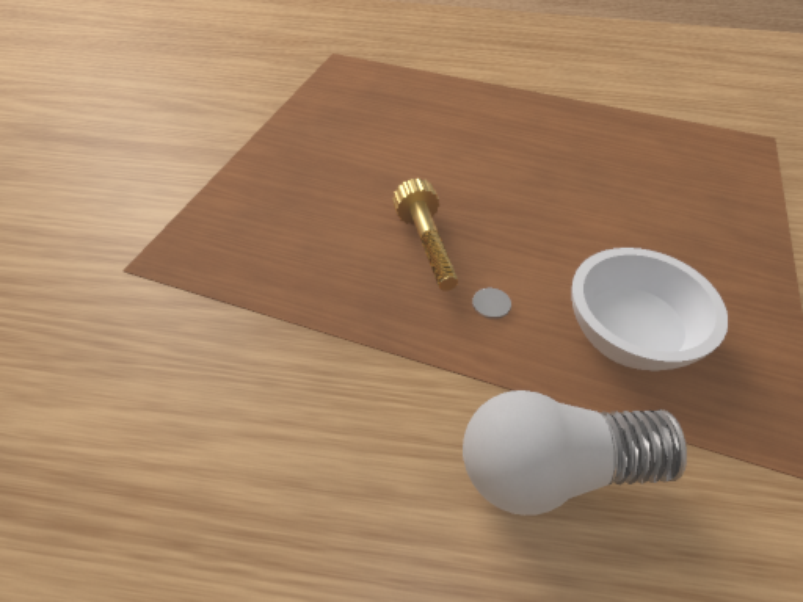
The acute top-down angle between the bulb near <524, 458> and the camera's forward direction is 86 degrees.
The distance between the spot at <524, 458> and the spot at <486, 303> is 103 mm.
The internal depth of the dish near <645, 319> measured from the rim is 16 mm.
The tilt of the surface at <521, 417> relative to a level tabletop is 12 degrees.
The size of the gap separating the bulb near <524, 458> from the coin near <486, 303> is 58 mm.
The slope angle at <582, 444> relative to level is 26 degrees.
